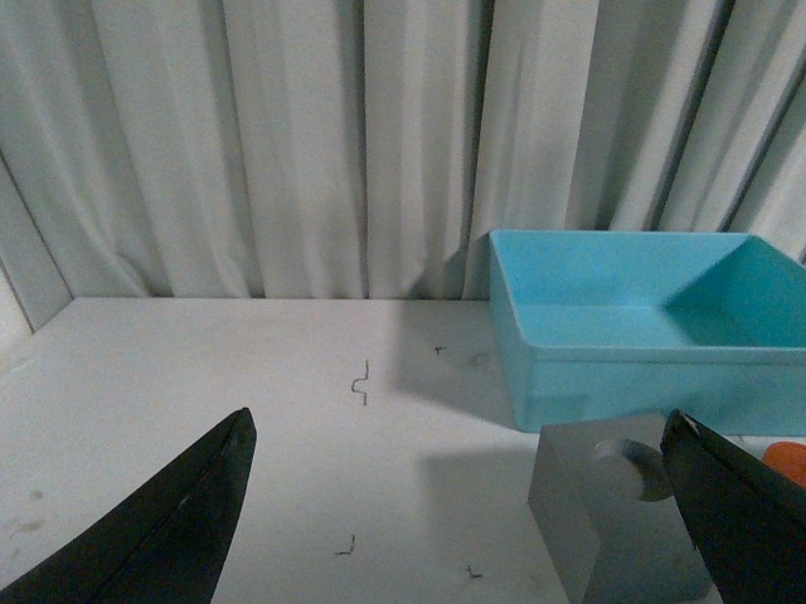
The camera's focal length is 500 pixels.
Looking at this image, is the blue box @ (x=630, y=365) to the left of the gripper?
no

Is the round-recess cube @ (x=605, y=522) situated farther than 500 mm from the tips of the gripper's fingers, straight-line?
no

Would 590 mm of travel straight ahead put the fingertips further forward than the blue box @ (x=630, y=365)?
yes

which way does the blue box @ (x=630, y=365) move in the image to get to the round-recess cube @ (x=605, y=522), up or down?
down

